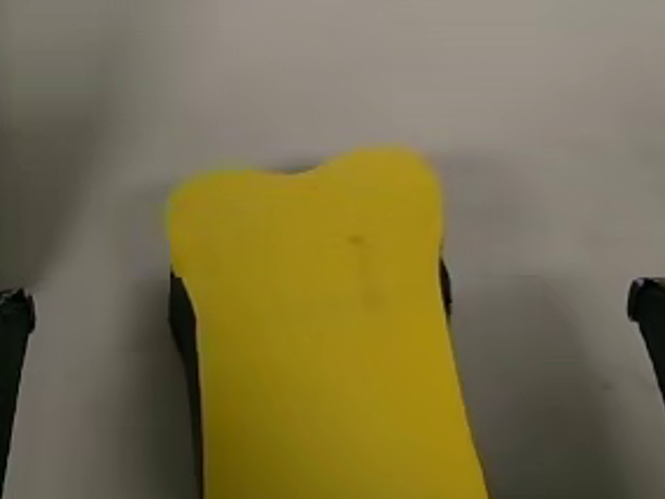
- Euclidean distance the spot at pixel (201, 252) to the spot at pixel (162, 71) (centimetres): 3.4
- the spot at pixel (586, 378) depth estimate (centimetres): 11.8
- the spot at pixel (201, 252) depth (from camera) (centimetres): 10.3
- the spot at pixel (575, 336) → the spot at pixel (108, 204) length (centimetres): 6.2
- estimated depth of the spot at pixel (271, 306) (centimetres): 10.2
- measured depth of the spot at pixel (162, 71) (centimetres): 12.4
